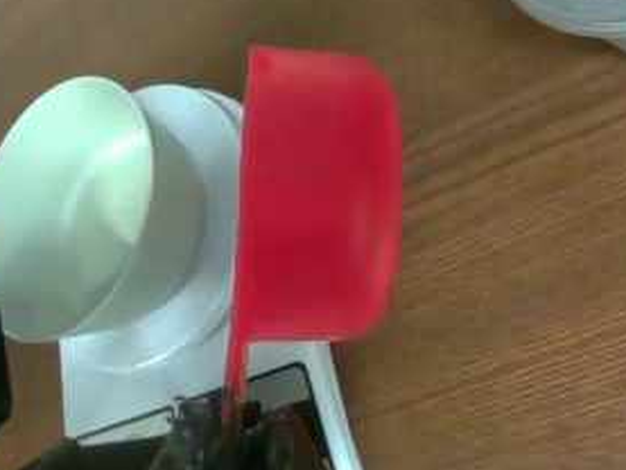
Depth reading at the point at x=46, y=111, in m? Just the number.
0.339
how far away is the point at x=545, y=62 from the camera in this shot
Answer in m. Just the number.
0.300
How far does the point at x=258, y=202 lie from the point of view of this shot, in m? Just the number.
0.097
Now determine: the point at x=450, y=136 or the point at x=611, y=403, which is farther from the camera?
point at x=450, y=136
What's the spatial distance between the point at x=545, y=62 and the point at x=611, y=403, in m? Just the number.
0.132
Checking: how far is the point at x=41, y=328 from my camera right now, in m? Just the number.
0.316
